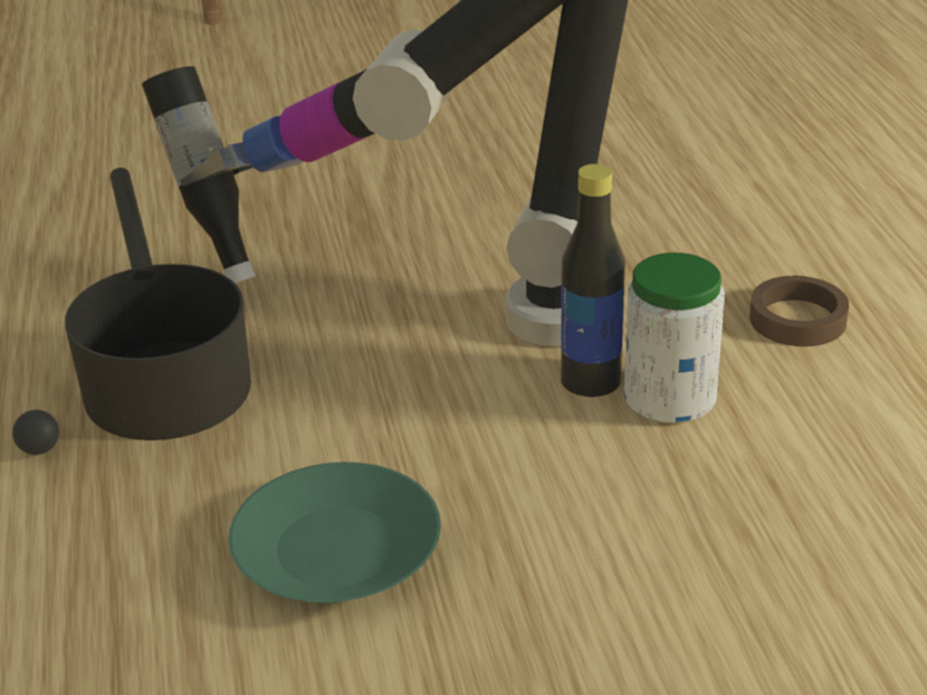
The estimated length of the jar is 0.5 feet.
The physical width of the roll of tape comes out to 0.3 feet.
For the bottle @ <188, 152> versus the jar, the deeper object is the bottle.
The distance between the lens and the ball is 4.7 feet.
